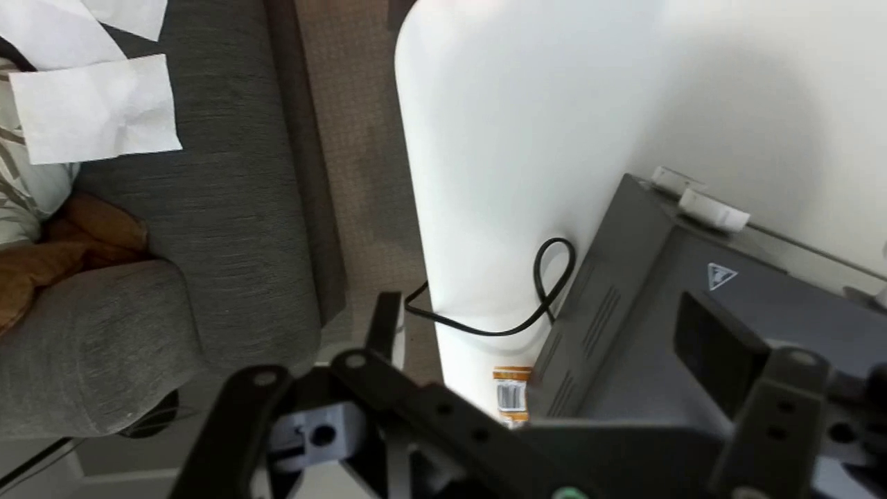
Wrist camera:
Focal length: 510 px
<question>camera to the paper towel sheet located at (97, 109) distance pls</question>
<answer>It's about 33.6 inches away.</answer>
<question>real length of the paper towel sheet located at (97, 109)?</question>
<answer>10.1 inches or so.</answer>
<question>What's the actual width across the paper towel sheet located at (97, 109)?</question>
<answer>About 5.9 inches.</answer>
